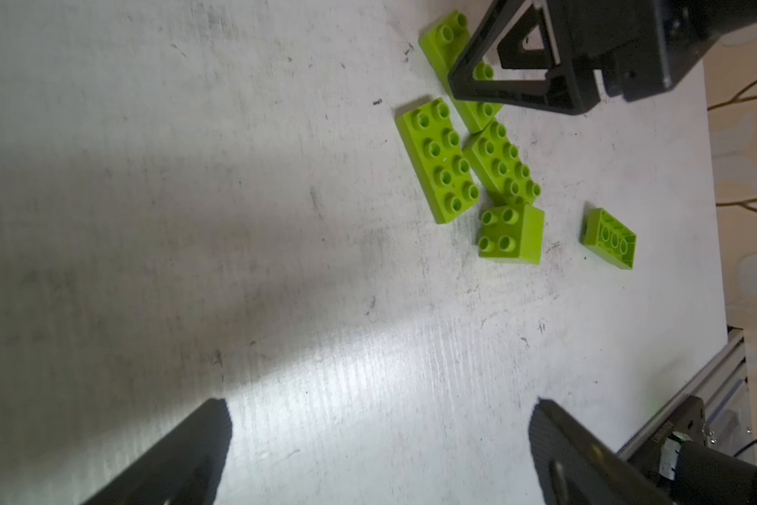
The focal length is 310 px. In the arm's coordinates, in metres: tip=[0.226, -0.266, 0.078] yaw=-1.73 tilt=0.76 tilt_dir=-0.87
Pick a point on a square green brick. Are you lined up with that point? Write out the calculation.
Square green brick: pixel (509, 236)
Where the gripper would land, going straight down: (311, 362)
Error right in the image ≈ 0.112 m
Error up in the image ≈ 0.060 m
Image right, in the arm's axes = (cos(yaw), sin(yaw)) = (cos(-1.73), sin(-1.73)) = (-0.159, -0.987)
Image up, in the arm's axes = (-sin(yaw), cos(yaw)) = (0.987, -0.159)
Move = error right × image right + error up × image up = 0.112 × (-0.159, -0.987) + 0.060 × (0.987, -0.159) = (0.041, -0.120) m
Target = tip + move = (0.226, -0.266) + (0.041, -0.120) = (0.267, -0.386) m
Length of the move = √(0.041² + (-0.120)²) = 0.127 m
Lined up (within 0.02 m)? 0.127 ≥ 0.02, so no
